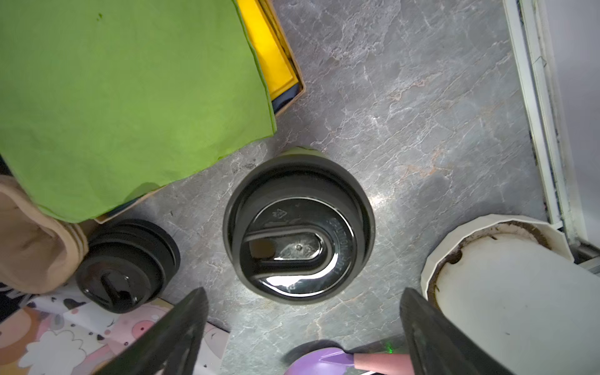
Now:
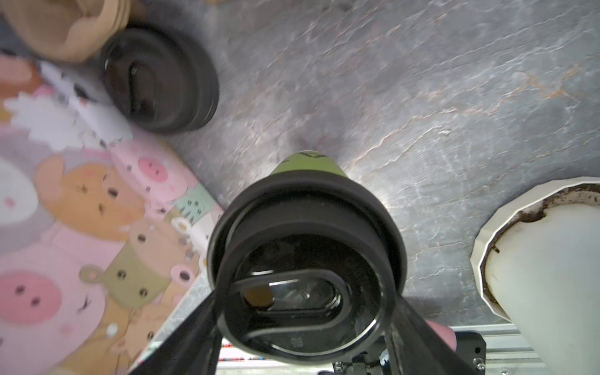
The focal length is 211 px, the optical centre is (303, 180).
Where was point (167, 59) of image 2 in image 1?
[127, 264]
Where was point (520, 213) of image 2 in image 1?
[445, 256]
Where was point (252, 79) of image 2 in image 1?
[200, 232]
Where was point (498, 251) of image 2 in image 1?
[438, 290]
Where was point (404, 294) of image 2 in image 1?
[384, 337]
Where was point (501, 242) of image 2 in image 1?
[438, 282]
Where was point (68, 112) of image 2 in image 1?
[65, 330]
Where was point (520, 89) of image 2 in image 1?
[404, 176]
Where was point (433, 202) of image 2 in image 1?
[375, 268]
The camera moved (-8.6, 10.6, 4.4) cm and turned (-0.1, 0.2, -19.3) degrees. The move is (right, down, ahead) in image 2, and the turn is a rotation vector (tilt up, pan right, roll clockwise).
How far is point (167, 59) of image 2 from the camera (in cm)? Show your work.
In image 1: (127, 264)
Lens distortion: small, but non-square pixels can throw off triangulation
Depth: about 16.9 cm
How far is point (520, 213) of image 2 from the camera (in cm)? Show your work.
In image 1: (445, 256)
Lens distortion: small
Corrected for the turn = (445, 256) rotated by (0.1, -0.2, 19.3) degrees = (411, 298)
Parallax in x = 411 - 520 = -109 px
Pixels from centre = 411 - 303 = 108 px
Depth = (focal length * move right - pixels from centre * move ahead) / parallax = (211 * (-8.6) - 108 * 4.4) / (-109) = (-1814.6 - 475.2) / (-109) = -2289.8 / (-109) = 21.0 cm
